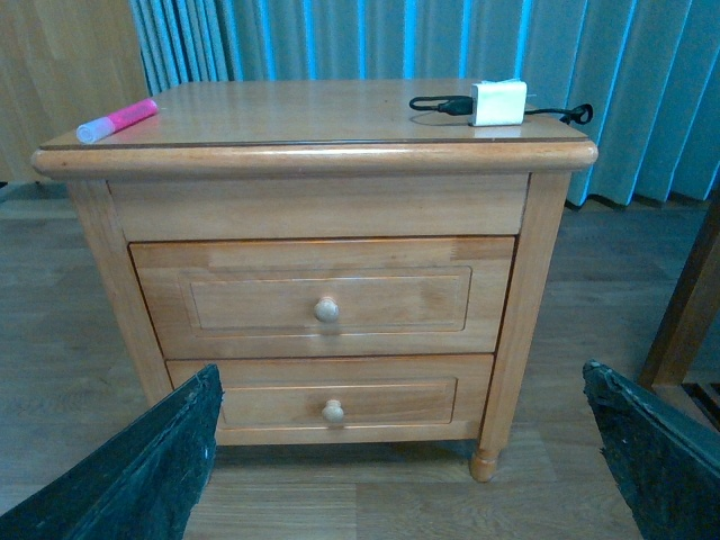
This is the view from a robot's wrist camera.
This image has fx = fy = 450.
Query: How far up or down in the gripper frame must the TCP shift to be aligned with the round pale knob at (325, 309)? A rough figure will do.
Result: Down: 19cm
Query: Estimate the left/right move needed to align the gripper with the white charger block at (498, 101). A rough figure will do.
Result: Right: 12cm
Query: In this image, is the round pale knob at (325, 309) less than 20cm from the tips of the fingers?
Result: No
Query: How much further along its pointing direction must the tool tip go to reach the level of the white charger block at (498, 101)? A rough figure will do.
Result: 36cm
